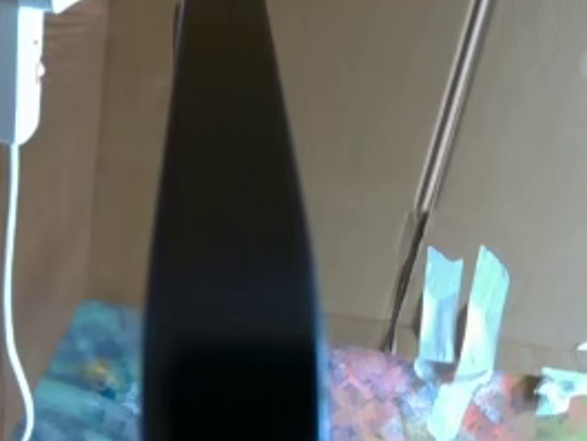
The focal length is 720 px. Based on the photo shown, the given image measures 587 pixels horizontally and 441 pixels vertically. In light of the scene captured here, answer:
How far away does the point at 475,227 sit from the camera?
39.47 inches

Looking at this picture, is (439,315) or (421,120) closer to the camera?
(421,120)

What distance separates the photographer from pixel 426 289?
40.71 inches

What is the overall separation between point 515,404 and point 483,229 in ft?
1.006

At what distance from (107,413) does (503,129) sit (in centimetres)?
71.4

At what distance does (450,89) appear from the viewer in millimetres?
929

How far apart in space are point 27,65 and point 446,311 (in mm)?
724

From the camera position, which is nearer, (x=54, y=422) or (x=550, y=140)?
(x=550, y=140)

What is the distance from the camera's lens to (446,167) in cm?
96.7

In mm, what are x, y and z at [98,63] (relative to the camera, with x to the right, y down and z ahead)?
(-235, -189, 852)

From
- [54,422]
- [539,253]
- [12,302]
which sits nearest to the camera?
[12,302]

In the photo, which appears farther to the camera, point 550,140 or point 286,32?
point 550,140

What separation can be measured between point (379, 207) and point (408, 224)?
0.048 metres

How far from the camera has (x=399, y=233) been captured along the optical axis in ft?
3.280

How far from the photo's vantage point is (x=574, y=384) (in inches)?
44.00

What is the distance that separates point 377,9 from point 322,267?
13.73 inches

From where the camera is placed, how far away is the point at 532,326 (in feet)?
3.510

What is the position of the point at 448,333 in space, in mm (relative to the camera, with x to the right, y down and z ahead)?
(223, 165, 1065)

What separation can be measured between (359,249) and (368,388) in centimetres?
23.9

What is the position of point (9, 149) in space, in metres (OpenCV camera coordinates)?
(-0.219, -0.055, 0.541)

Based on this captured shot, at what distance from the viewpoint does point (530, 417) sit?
1.139m

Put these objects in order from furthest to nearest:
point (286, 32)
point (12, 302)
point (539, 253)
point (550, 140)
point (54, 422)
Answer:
point (54, 422), point (539, 253), point (550, 140), point (286, 32), point (12, 302)

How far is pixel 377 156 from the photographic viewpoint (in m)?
0.956
